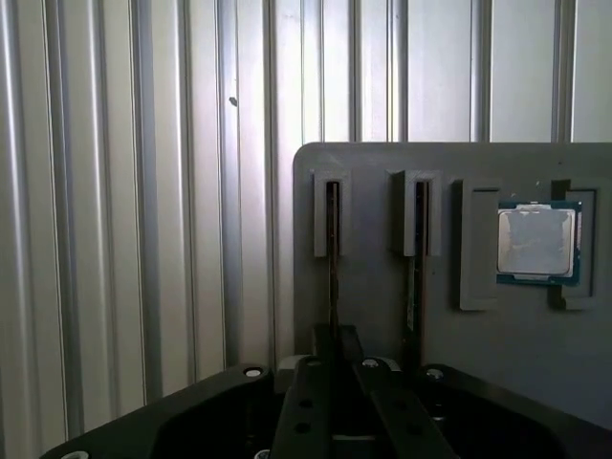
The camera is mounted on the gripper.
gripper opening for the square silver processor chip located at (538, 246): 1.3 inches
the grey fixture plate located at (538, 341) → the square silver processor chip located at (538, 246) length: 1.9 inches
